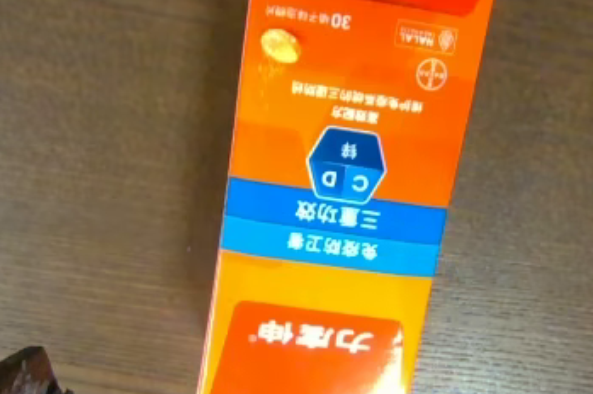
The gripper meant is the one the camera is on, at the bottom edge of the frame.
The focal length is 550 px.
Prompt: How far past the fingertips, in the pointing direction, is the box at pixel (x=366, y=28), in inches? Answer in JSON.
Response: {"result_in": 3.4}

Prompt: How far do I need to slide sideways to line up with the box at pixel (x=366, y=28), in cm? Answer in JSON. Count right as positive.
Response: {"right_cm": 1.3}

